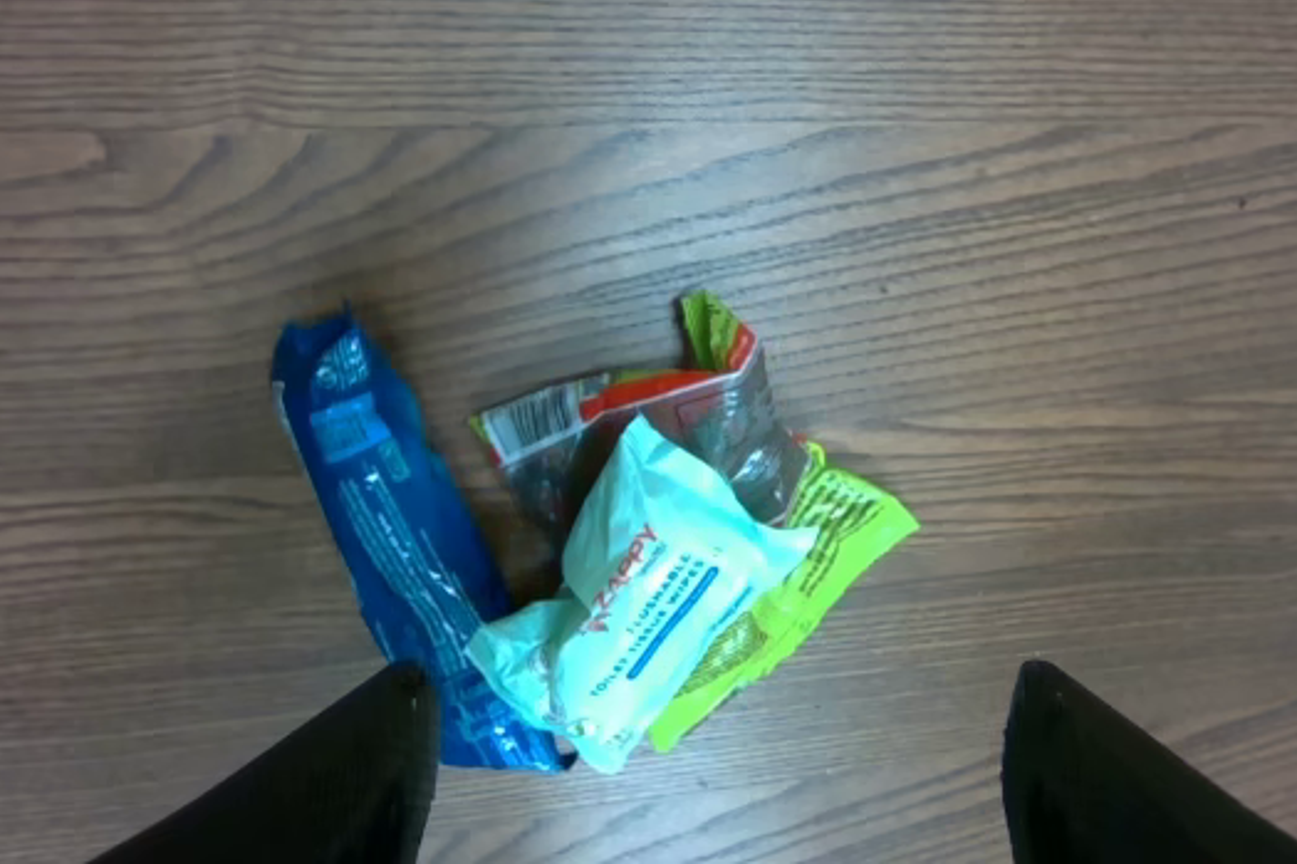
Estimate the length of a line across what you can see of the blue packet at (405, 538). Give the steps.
Physical size ≈ 17.2 cm
Edges: (311, 328), (509, 769)
Apparent size = √((509 - 311)² + (769 - 328)²) = 483 px
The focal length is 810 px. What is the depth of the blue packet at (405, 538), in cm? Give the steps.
Depth = focal length × physical size / apparent size = 810 × 17.2 / 483 = 28.8 cm
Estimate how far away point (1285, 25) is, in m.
0.346
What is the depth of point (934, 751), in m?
0.378
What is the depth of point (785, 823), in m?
0.370
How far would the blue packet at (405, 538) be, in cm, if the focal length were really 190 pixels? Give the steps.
Depth = focal length × physical size / apparent size = 190 × 17.2 / 483 = 6.8 cm
